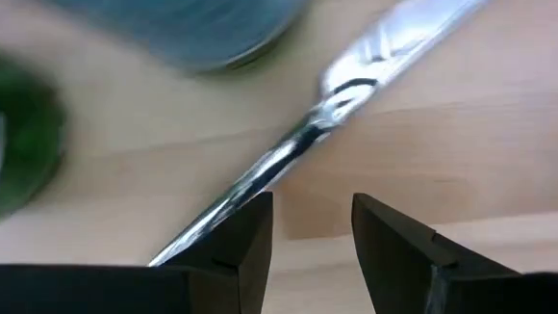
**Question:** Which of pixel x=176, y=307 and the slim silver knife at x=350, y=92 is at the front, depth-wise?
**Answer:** Pretty sure it's pixel x=176, y=307.

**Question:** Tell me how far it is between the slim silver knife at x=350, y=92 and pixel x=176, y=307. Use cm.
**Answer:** It comes to 10.8 cm.

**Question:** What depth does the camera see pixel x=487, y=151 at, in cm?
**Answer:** Pixel x=487, y=151 sits about 12.4 cm away.

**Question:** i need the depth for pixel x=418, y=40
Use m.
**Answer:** Close to 0.122 m.

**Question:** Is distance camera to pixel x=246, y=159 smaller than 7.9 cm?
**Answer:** no

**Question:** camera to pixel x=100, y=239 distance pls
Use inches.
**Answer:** It's 5.6 in away.

